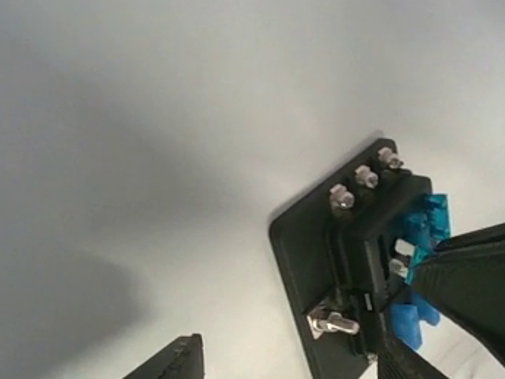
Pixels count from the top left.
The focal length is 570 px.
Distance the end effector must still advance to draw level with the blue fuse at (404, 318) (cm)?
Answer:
3.5
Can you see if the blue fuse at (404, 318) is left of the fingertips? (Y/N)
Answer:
N.
